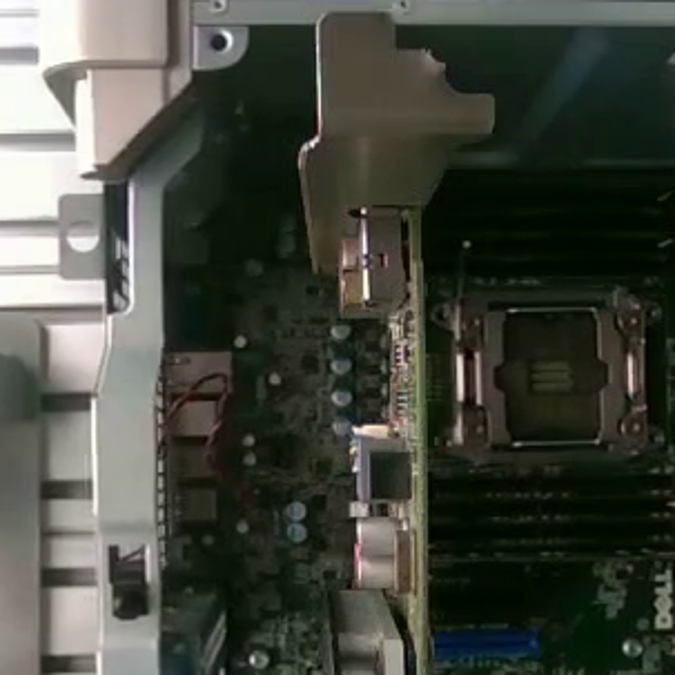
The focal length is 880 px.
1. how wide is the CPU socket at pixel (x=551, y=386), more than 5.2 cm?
Yes.
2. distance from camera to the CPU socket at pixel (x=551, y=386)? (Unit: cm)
38.4 cm.
